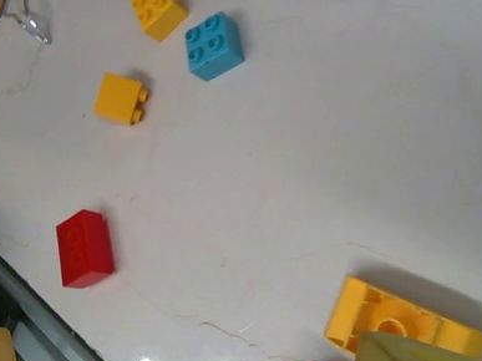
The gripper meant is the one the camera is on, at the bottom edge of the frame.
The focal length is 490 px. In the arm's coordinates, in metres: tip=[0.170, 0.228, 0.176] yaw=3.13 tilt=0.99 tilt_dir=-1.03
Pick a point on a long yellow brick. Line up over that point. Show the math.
Long yellow brick: pixel (405, 319)
Going straight down, the gripper lands at: (416, 349)
Error right in the picture ≈ 0.002 m
Error up in the picture ≈ 0.012 m
Picture right, in the arm's axes = (cos(yaw), sin(yaw)) = (cos(3.13), sin(3.13)) = (-1.000, 0.012)
Picture up, in the arm's axes = (-sin(yaw), cos(yaw)) = (-0.012, -1.000)
Move = error right × picture right + error up × picture up = 0.002 × (-1.000, 0.012) + 0.012 × (-0.012, -1.000) = (-0.002, -0.012) m
New position = tip + move = (0.170, 0.228) + (-0.002, -0.012) = (0.168, 0.216) m
Length of the move = √((-0.002)² + (-0.012)²) = 0.012 m
Lined up before moving (within 0.02 m)? 0.012 < 0.02, so yes
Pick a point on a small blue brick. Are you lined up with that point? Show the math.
Small blue brick: pixel (214, 46)
Going straight down, the gripper lands at: (416, 349)
Error right in the picture ≈ -0.089 m
Error up in the picture ≈ 0.179 m
Picture right, in the arm's axes = (cos(yaw), sin(yaw)) = (cos(3.13), sin(3.13)) = (-1.000, 0.012)
Picture up, in the arm's axes = (-sin(yaw), cos(yaw)) = (-0.012, -1.000)
Move = error right × picture right + error up × picture up = -0.089 × (-1.000, 0.012) + 0.179 × (-0.012, -1.000) = (0.087, -0.180) m
New position = tip + move = (0.170, 0.228) + (0.087, -0.180) = (0.257, 0.048) m
Length of the move = √(0.087² + (-0.180)²) = 0.200 m
Lined up (within 0.02 m)? 0.200 ≥ 0.02, so no
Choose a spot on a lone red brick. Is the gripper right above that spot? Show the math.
Lone red brick: pixel (84, 247)
Going straight down, the gripper lands at: (416, 349)
Error right in the picture ≈ -0.204 m
Error up in the picture ≈ 0.065 m
Picture right, in the arm's axes = (cos(yaw), sin(yaw)) = (cos(3.13), sin(3.13)) = (-1.000, 0.012)
Picture up, in the arm's axes = (-sin(yaw), cos(yaw)) = (-0.012, -1.000)
Move = error right × picture right + error up × picture up = -0.204 × (-1.000, 0.012) + 0.065 × (-0.012, -1.000) = (0.203, -0.067) m
New position = tip + move = (0.170, 0.228) + (0.203, -0.067) = (0.373, 0.161) m
Length of the move = √(0.203² + (-0.067)²) = 0.214 m
Lined up (within 0.02 m)? 0.214 ≥ 0.02, so no
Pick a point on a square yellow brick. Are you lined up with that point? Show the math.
Square yellow brick: pixel (157, 3)
Going straight down, the gripper lands at: (416, 349)
Error right in the picture ≈ -0.140 m
Error up in the picture ≈ 0.238 m
Picture right, in the arm's axes = (cos(yaw), sin(yaw)) = (cos(3.13), sin(3.13)) = (-1.000, 0.012)
Picture up, in the arm's axes = (-sin(yaw), cos(yaw)) = (-0.012, -1.000)
Move = error right × picture right + error up × picture up = -0.140 × (-1.000, 0.012) + 0.238 × (-0.012, -1.000) = (0.137, -0.240) m
New position = tip + move = (0.170, 0.228) + (0.137, -0.240) = (0.307, -0.012) m
Length of the move = √(0.137² + (-0.240)²) = 0.276 m
Lined up (within 0.02 m)? 0.276 ≥ 0.02, so no
